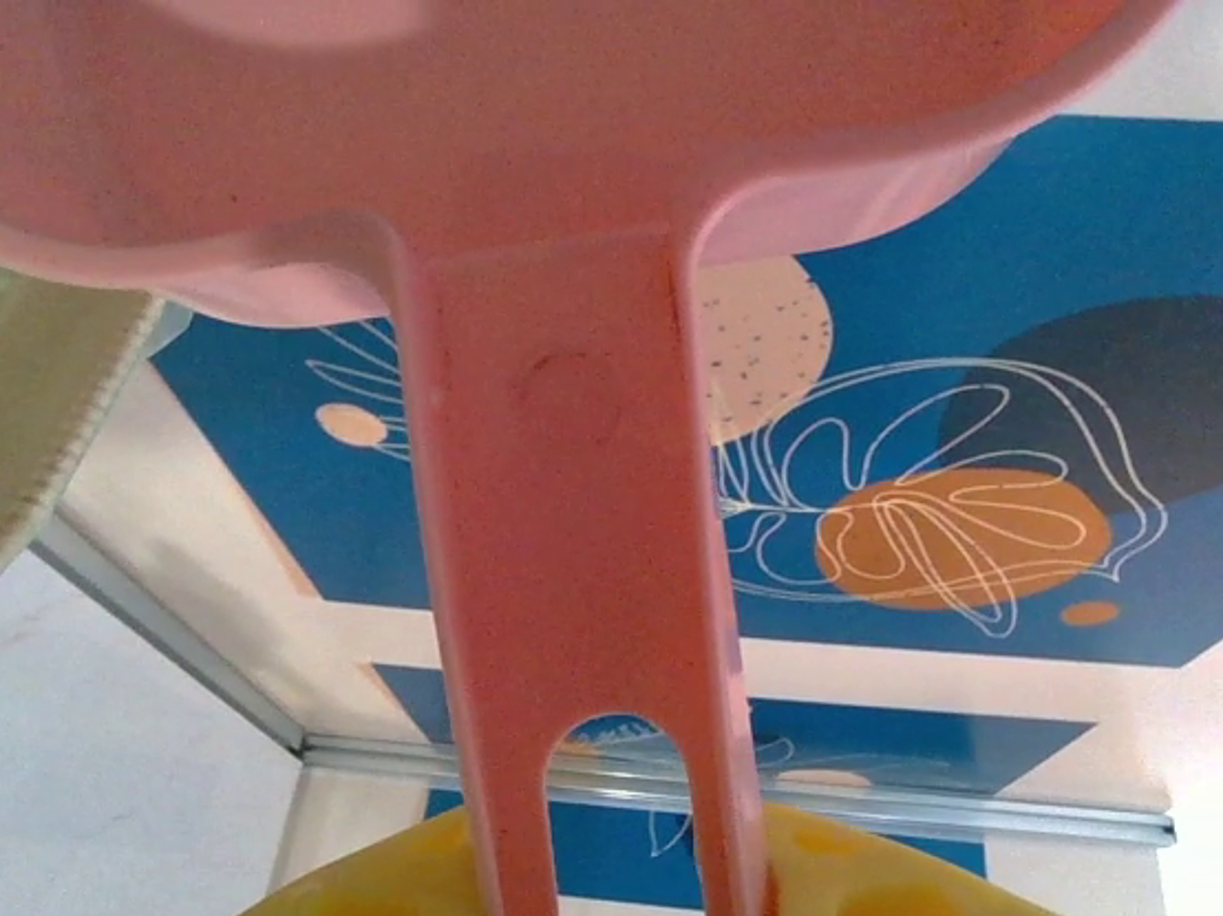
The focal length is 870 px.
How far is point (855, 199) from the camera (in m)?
0.080
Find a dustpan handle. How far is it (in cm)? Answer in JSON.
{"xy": [575, 546], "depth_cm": 7.4}
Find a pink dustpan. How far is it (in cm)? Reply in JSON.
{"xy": [517, 175], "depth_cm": 10.6}
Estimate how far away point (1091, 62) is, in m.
0.071
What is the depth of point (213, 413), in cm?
44.3
